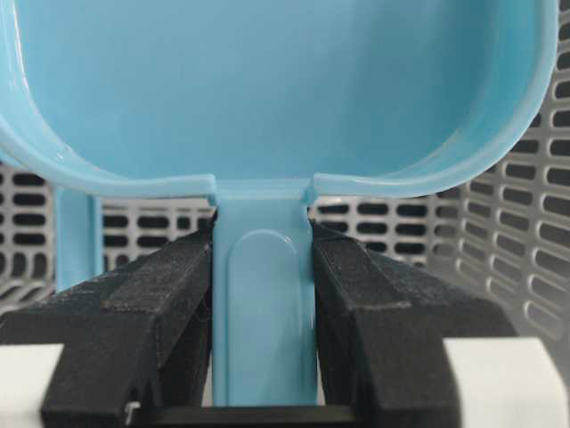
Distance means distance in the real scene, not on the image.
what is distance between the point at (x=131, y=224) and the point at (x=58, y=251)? About 5 centimetres.
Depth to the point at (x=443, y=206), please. About 39 centimetres.
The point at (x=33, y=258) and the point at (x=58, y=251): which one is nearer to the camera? The point at (x=58, y=251).
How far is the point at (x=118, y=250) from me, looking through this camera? About 35 centimetres.
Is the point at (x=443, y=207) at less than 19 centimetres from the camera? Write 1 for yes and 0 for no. 0
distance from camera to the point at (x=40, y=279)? About 37 centimetres.
